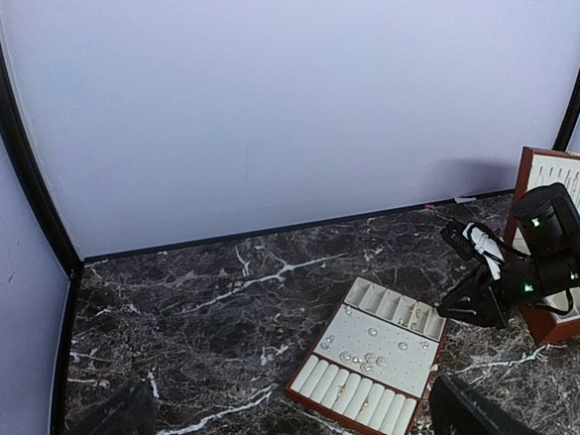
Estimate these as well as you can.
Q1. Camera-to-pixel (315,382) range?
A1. 15in

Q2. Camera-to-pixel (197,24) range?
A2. 16in

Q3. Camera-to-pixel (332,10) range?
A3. 17in

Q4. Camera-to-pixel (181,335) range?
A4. 17in

